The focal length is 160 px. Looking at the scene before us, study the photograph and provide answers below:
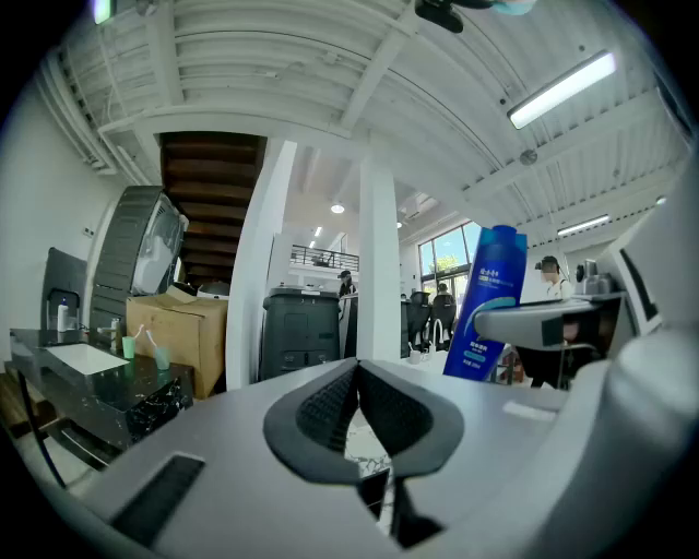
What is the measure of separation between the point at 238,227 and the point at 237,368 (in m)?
1.877

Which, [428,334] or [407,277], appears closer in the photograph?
[428,334]

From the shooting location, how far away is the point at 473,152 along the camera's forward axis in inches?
52.81

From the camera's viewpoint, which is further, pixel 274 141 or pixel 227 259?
pixel 227 259

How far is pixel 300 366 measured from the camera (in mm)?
1010

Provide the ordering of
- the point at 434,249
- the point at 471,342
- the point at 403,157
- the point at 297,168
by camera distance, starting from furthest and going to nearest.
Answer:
the point at 434,249 → the point at 297,168 → the point at 403,157 → the point at 471,342

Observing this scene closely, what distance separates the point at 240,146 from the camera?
1.200 meters

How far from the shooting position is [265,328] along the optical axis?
1.052 m

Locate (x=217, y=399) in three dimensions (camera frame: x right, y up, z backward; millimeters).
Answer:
(-59, -53, -49)

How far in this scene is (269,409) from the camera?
0.049 metres

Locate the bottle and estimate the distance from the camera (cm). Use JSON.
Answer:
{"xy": [490, 301], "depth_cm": 12.9}

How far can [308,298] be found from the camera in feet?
3.740

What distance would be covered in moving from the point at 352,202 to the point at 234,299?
5.644 metres

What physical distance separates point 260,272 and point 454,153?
2.428 meters

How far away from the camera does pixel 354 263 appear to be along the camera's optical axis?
7.127 metres

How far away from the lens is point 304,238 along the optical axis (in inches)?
245.42

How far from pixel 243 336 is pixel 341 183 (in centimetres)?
513.4

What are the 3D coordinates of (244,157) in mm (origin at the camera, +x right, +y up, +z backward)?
(-1162, 1279, -1343)
